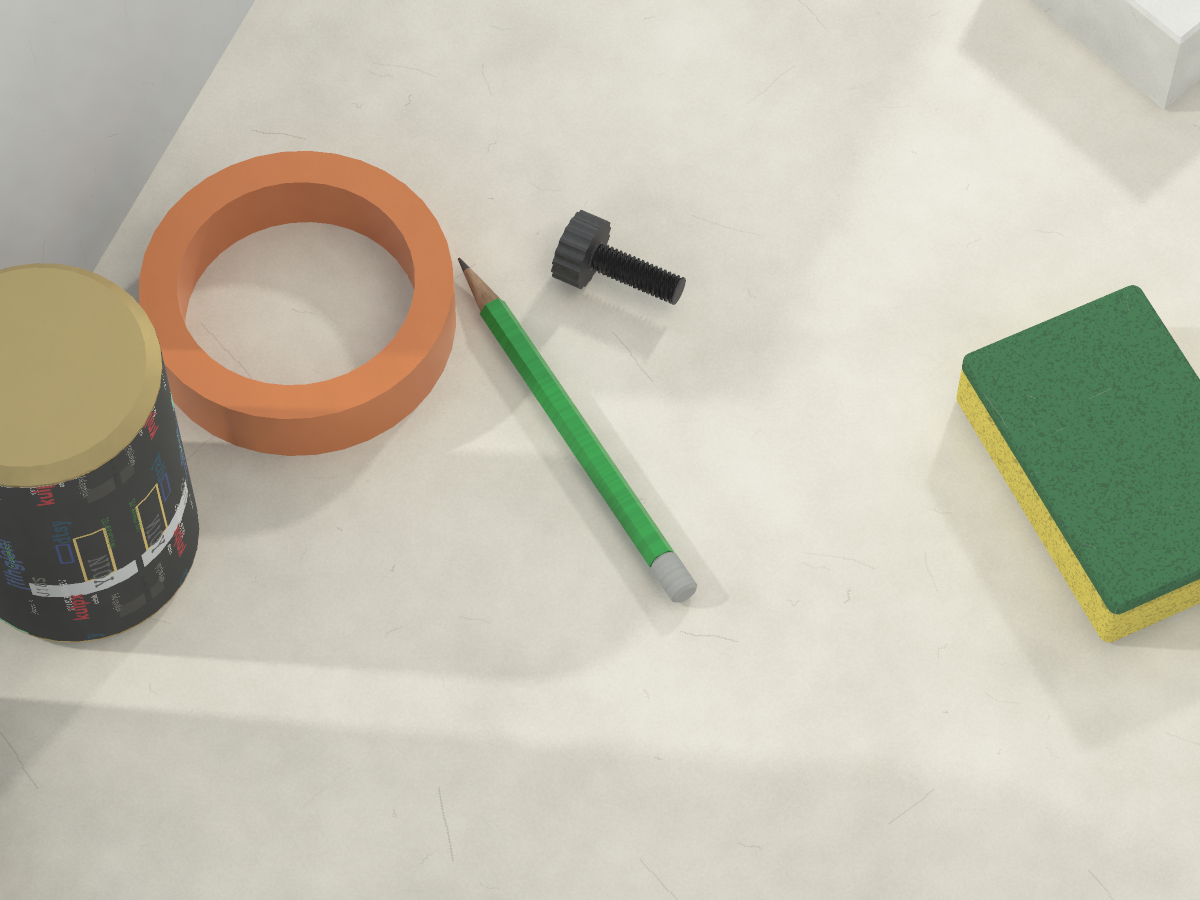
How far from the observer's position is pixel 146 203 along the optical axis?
3.732 feet

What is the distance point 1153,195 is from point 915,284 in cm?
8.8

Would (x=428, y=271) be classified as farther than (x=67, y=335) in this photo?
Yes

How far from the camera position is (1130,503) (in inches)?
41.42

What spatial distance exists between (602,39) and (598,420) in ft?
0.489

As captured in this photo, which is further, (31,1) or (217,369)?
(217,369)

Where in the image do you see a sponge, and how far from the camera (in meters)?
(1099,453), 1.061 meters

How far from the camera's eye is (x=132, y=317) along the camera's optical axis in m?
0.988

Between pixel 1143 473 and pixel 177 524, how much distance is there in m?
0.297

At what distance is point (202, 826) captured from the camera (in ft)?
3.380

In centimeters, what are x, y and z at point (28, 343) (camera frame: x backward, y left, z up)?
(-98.4, 16.4, 3.1)

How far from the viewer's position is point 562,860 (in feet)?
3.362

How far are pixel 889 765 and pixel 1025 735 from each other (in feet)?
0.141

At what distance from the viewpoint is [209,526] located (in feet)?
3.541

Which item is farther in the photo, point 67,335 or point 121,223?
point 121,223

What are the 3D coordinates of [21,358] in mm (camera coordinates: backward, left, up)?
(-981, 166, 26)

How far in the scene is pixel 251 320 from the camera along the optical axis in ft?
3.660

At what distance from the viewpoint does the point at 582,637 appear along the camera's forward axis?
1060 millimetres
